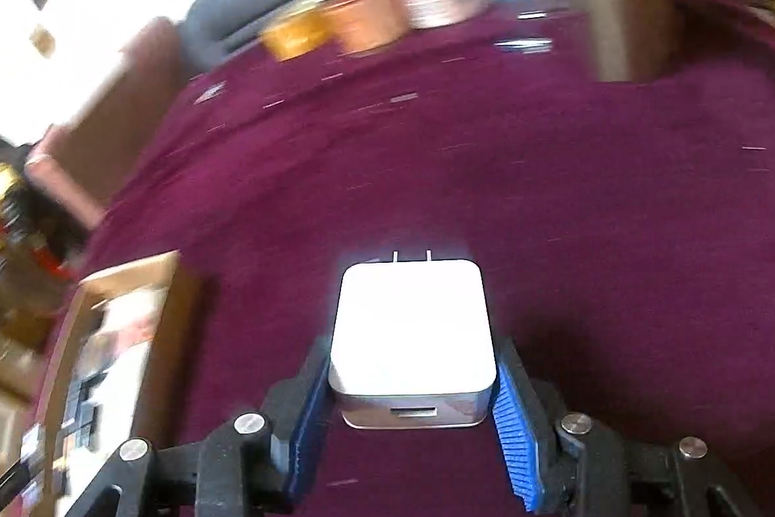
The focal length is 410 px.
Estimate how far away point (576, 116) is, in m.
0.239
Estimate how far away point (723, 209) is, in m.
0.163
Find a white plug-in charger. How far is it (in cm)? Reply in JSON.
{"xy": [410, 332], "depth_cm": 11.1}
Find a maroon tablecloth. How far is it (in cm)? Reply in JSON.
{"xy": [662, 230], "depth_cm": 17.4}
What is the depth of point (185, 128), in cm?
54.7
